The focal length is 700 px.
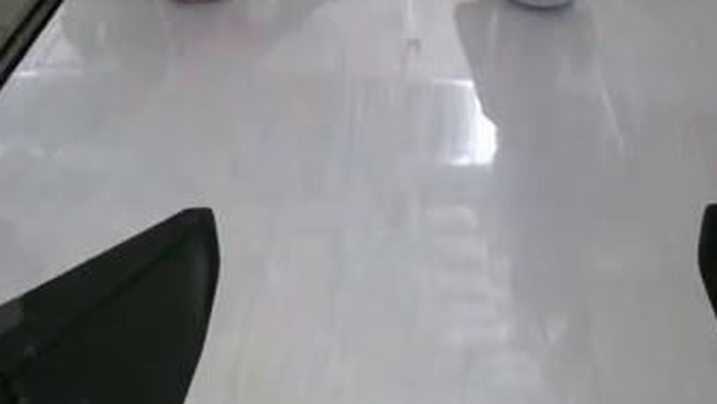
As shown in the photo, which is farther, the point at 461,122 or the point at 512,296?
the point at 461,122

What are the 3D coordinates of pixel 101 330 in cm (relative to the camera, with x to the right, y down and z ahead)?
(-2.6, 1.3, 7.5)

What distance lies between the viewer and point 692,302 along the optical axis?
13.35 inches

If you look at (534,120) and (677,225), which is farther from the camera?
(534,120)

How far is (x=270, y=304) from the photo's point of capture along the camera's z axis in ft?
1.113

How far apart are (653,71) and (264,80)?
266mm

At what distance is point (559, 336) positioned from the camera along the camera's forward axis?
0.328m

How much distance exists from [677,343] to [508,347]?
81 millimetres

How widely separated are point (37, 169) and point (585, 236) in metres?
0.302

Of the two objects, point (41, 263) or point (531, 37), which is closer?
point (41, 263)

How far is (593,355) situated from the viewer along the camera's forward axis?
32.1 centimetres

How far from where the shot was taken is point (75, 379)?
71mm

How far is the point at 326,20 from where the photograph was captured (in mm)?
501

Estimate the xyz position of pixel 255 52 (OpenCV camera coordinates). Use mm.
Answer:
(-69, -103, 473)

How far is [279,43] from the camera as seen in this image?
479mm

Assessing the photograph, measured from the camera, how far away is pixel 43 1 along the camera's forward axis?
0.517 metres

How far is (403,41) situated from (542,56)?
0.322 feet

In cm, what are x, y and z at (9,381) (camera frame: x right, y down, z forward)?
(-2.9, 1.5, 6.2)

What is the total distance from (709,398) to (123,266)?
0.977 feet

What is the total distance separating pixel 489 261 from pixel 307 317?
0.096m

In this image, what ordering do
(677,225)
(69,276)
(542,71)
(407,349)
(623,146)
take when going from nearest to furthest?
(69,276)
(407,349)
(677,225)
(623,146)
(542,71)

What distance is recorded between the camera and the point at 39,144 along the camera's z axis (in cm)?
41.0

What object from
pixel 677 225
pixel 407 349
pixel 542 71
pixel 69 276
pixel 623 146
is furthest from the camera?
pixel 542 71
